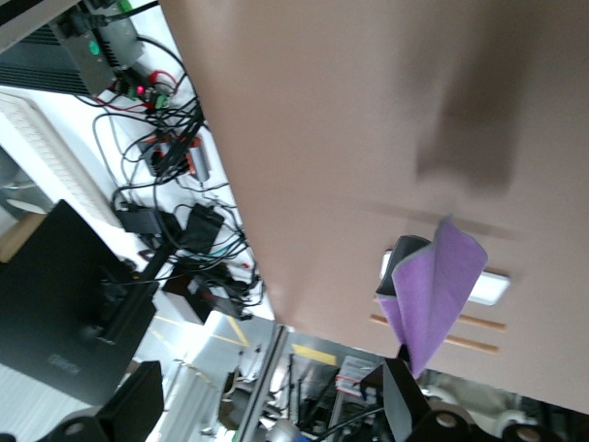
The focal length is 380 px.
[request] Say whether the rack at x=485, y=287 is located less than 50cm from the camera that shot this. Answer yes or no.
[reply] no
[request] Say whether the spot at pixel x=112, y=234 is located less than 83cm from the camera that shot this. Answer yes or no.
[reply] no
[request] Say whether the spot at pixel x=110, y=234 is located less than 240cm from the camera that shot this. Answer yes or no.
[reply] yes
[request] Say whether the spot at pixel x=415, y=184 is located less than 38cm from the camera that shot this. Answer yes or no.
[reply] no
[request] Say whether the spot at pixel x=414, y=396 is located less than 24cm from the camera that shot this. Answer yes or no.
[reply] yes
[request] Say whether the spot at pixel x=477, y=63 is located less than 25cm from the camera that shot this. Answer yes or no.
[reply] no
